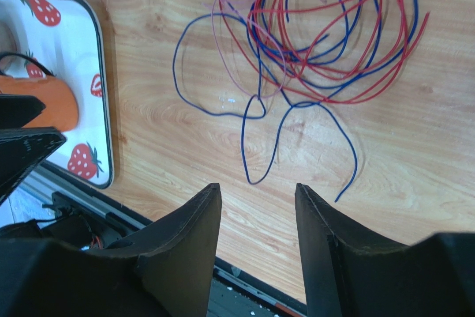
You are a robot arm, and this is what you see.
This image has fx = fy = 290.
To keep the orange mug at [50, 90] in the shot while discarding one half, right or left, which half goes?
=> right
Which border of the image, left or right, is nearer to the strawberry tray at [54, 27]?
=> left
On which side of the orange mug at [50, 90], left or right as the camera sees it, should a brace go so it doesn't tip when the gripper pulls it sideways?
=> right
Which side should I shove the strawberry tray at [54, 27] from, right or left, so it slides out of the frame across the closer side edge?
=> right
